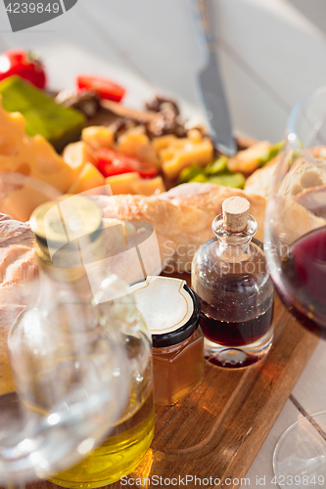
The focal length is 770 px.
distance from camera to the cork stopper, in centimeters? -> 46.9 centimetres
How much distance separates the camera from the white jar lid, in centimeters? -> 49.0 centimetres
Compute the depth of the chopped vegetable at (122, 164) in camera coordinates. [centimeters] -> 69.9 centimetres
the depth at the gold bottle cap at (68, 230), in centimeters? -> 35.8 centimetres
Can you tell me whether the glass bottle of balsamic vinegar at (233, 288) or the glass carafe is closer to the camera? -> the glass carafe
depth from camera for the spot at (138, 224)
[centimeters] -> 57.0 centimetres
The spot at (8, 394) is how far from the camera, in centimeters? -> 49.0 centimetres
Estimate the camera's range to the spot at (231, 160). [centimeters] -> 72.0 centimetres
